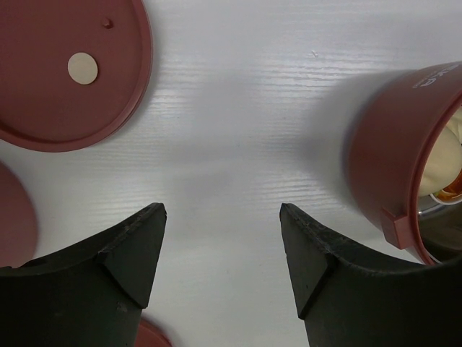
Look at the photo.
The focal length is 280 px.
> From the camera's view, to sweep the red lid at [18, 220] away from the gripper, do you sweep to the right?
no
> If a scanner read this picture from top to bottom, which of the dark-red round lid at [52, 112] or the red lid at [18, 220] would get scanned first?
the dark-red round lid
